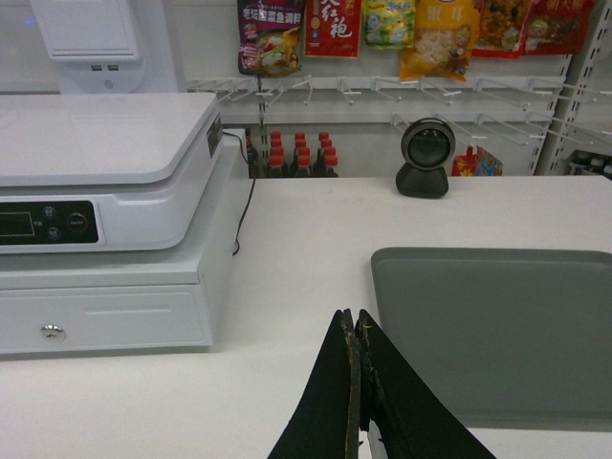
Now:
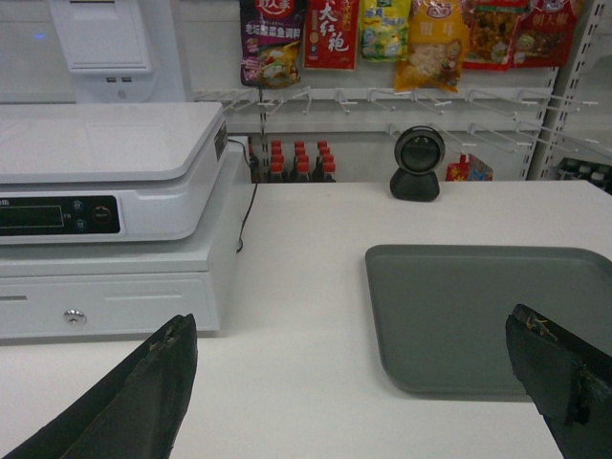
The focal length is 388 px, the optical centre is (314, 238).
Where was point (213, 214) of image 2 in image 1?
[206, 217]
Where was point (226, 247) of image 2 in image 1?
[219, 253]
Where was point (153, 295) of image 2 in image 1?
[138, 309]
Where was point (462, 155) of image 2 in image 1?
[469, 147]
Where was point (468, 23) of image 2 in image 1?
[478, 7]
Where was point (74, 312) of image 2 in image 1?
[51, 327]
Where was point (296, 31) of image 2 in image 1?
[297, 15]
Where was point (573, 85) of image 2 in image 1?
[586, 73]
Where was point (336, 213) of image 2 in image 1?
[339, 211]
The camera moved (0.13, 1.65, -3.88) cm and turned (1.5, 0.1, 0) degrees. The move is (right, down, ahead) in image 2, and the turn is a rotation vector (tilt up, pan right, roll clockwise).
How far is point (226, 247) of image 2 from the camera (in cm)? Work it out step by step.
Match in image 1: (219, 253)
Lens distortion: small
Corrected for the turn = (219, 253) rotated by (-1.5, -0.1, 0) degrees = (218, 263)
Shift in y = 263 - 247 = 16 px
Pixels from centre = 263 - 238 = 25 px
Depth = (focal length * move down - pixels from centre * move ahead) / shift = (388 * 1.65 - 25 * (-3.88)) / 16 = (640.2 - (-97)) / 16 = 737.2 / 16 = 46.1 cm
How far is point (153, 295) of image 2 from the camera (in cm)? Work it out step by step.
Match in image 1: (138, 309)
Lens distortion: small
Corrected for the turn = (138, 309) rotated by (-1.5, -0.1, 0) degrees = (136, 320)
Shift in y = 320 - 295 = 25 px
Pixels from centre = 320 - 238 = 82 px
Depth = (focal length * move down - pixels from centre * move ahead) / shift = (388 * 1.65 - 82 * (-3.88)) / 25 = (640.2 - (-318.16)) / 25 = 958.36 / 25 = 38.3 cm
